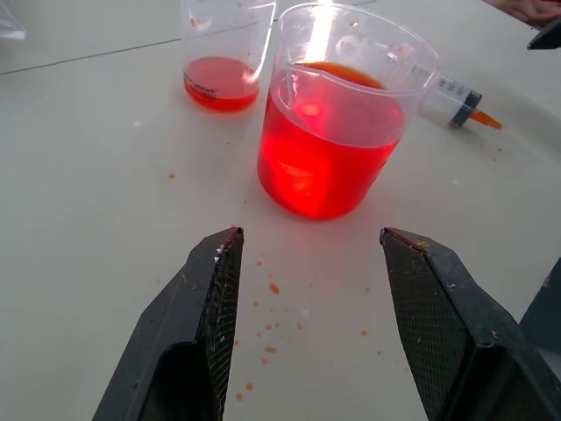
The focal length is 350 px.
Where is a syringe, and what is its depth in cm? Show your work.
Pixel: (452, 101)
Opposite edges: (457, 126), (474, 90)
Size in the image = √((474 − 457)² + (126 − 90)²) = 40 px
Real size ≈ 3.8 cm
Depth = focal length × real size ÷ size in the image = 350 × 3.8 ÷ 40 = 33.2 cm
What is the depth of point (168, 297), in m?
0.067
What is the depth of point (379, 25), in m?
0.216
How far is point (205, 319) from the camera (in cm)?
6.2
